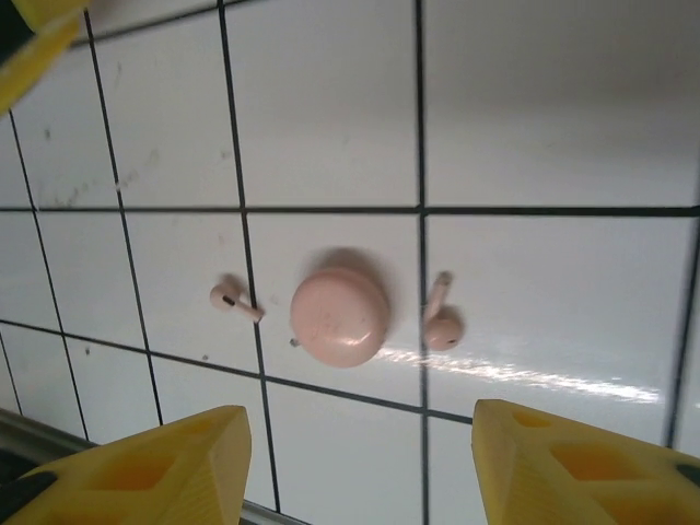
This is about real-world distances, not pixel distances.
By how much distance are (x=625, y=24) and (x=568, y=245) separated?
0.254ft

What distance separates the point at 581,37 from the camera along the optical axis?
0.15 metres

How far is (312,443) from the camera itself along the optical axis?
0.834 ft

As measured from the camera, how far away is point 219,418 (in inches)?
3.21

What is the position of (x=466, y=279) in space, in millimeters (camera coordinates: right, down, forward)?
(51, 5, 189)

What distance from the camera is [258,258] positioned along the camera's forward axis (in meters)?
0.24

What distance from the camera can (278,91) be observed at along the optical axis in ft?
0.68

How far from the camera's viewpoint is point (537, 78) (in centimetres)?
15.9

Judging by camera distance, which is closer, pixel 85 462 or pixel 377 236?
pixel 85 462

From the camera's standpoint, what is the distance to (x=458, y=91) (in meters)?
0.17

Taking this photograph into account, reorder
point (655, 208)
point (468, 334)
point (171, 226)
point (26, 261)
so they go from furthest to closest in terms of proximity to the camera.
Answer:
point (26, 261) → point (171, 226) → point (468, 334) → point (655, 208)

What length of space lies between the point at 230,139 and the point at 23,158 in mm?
194

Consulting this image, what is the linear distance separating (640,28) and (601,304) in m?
0.10

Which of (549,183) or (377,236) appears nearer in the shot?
(549,183)

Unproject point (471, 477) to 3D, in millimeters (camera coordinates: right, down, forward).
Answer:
(60, 103, 211)

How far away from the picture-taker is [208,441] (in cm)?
7.3

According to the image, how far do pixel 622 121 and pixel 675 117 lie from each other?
0.01 metres
